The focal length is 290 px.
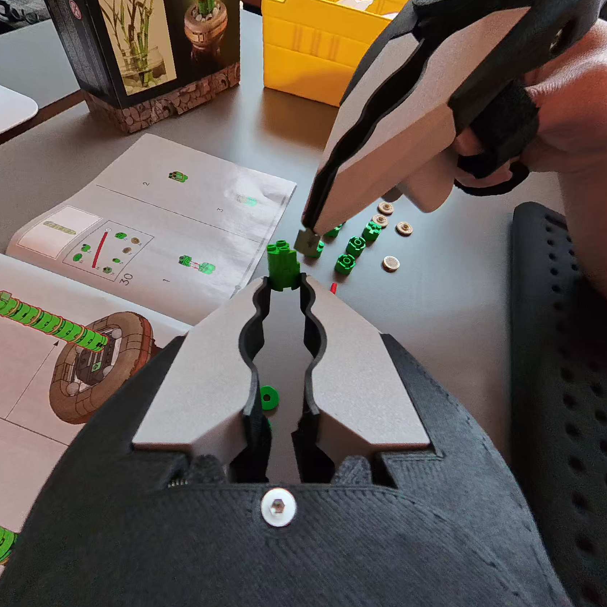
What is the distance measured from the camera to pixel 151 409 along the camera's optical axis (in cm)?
6.9

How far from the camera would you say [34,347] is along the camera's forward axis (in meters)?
0.173

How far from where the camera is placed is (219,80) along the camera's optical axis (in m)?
0.370

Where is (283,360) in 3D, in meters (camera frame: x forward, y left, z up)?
(0.212, 0.016, -0.042)

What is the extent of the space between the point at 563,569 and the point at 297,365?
17.9 centimetres

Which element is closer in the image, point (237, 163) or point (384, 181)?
point (384, 181)

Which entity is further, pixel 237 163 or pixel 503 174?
pixel 237 163

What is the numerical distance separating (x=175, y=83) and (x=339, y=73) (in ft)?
0.676

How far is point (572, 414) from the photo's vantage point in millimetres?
210

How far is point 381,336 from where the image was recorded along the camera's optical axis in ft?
0.315

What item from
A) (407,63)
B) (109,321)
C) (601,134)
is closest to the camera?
(407,63)

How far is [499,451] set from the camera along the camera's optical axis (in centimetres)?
21.0

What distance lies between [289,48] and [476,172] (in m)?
0.355

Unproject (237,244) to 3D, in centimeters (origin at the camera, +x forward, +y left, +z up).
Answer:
(25.8, 6.0, 5.2)

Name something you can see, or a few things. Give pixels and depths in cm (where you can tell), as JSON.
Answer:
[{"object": "grey table", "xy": [428, 333], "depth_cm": 25.0}, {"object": "red axle", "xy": [333, 287]}, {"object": "yellow bin", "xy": [315, 41], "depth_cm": 35.5}, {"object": "open instruction booklet", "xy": [150, 228], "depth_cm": 24.7}]

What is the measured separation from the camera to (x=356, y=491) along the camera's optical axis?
0.172 feet

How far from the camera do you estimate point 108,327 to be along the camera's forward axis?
186mm

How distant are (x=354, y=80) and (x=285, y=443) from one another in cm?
20.8
